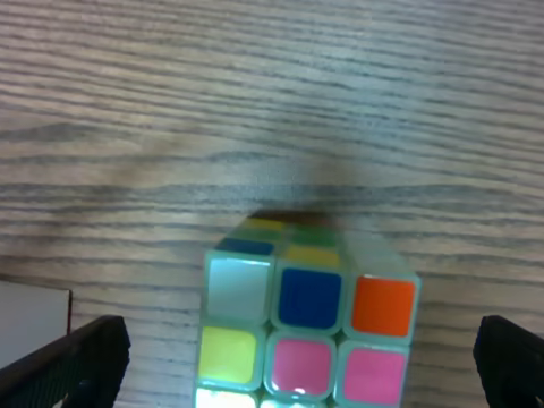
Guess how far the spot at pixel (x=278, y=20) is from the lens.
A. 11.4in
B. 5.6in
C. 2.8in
B
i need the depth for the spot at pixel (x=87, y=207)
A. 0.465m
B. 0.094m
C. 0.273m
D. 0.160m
D
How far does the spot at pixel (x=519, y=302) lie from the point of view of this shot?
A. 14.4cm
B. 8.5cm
A
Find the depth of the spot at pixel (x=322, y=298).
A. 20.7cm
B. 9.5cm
B
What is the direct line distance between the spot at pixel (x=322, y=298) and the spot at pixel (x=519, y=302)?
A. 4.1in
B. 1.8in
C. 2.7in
A
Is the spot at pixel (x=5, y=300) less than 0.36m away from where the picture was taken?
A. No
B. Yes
B
